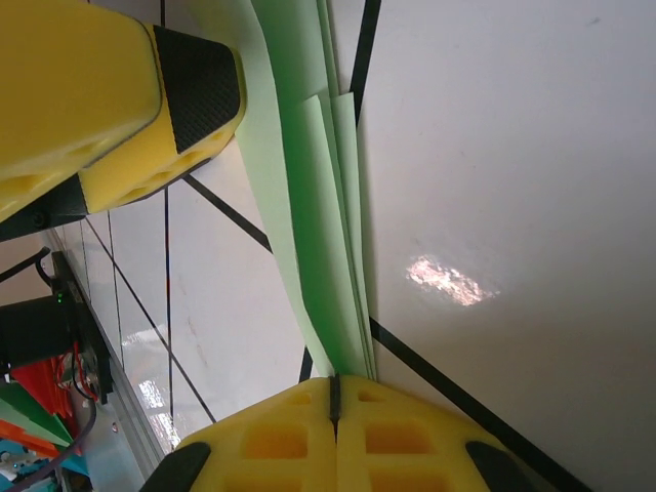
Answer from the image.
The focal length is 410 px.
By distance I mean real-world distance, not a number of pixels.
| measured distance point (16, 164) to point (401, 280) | 6.4cm |
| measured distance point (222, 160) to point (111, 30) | 6.3cm |
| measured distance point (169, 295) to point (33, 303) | 29.7cm |
